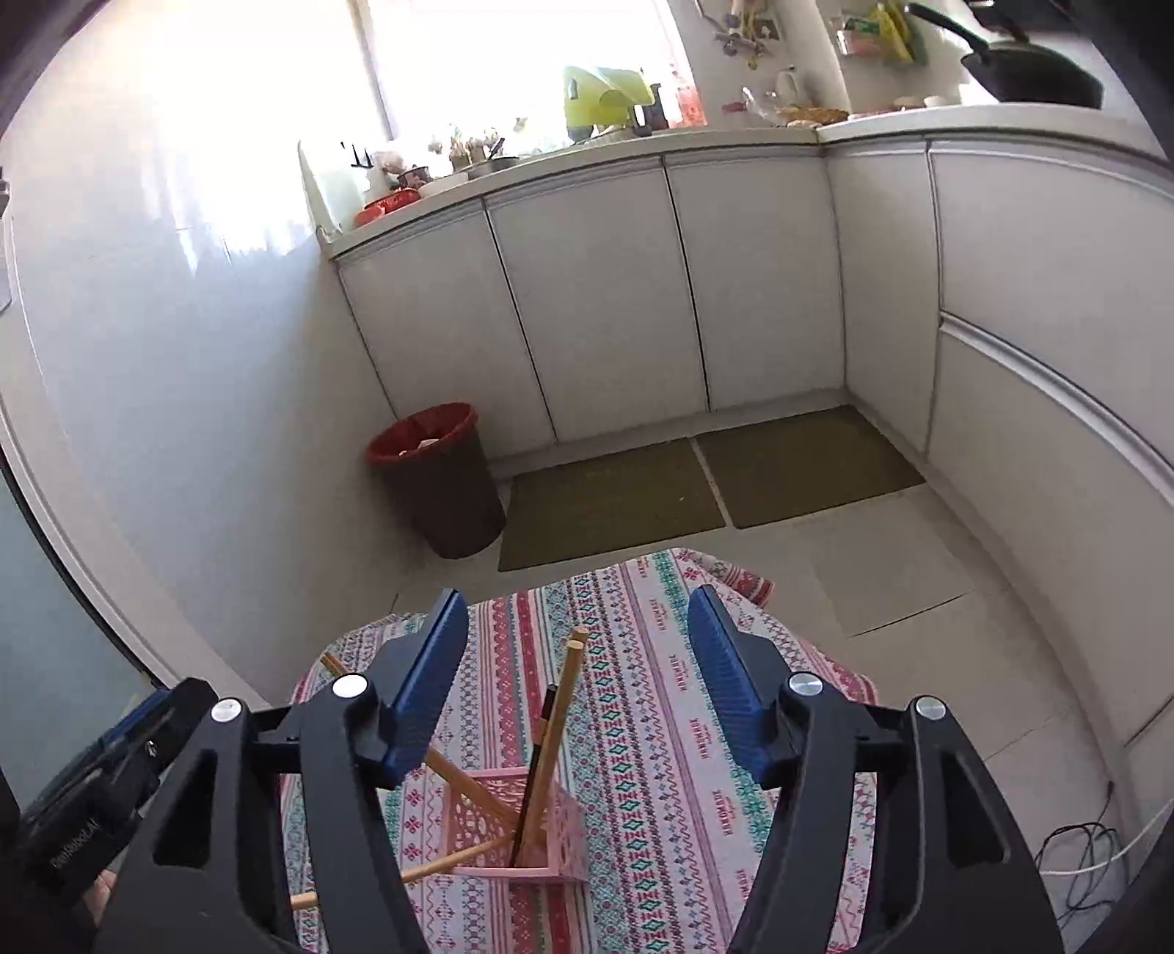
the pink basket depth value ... 20.2 centimeters
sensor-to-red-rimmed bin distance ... 92.7 centimeters
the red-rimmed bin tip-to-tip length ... 37.0 centimeters
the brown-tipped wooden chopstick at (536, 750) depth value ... 23.2 centimeters
